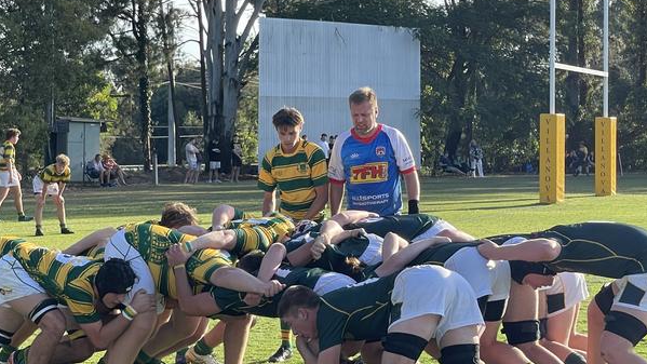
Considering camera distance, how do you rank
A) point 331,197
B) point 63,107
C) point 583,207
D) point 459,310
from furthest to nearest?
point 63,107 > point 583,207 > point 331,197 > point 459,310

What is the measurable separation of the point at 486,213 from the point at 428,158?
2849 cm

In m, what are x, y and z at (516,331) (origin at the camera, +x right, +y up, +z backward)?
(1.22, -0.94, -6.54)

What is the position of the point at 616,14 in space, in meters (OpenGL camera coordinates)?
(17.38, 9.94, -61.40)

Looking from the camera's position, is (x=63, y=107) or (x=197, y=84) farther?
(x=197, y=84)

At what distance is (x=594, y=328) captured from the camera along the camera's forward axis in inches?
260

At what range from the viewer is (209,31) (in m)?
41.6

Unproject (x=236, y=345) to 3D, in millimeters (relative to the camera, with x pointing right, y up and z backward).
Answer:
(-602, -1123, -7137)

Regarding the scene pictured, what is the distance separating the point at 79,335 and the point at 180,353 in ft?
3.57

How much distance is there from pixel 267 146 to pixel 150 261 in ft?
98.1

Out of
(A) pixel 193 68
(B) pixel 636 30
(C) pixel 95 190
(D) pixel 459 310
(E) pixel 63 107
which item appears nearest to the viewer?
(D) pixel 459 310

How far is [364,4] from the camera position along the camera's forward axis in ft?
148

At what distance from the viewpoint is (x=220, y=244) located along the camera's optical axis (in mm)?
7094

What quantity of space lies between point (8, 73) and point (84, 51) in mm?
3614

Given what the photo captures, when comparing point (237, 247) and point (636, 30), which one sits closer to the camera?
point (237, 247)

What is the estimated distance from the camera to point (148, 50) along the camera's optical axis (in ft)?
158

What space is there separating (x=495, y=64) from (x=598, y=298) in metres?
40.5

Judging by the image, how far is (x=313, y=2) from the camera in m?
45.4

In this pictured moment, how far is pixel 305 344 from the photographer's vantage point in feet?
20.0

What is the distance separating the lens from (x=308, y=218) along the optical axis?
9267 mm

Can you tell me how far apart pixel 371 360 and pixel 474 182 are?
32012mm

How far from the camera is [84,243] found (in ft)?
25.5

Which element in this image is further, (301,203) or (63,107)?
(63,107)
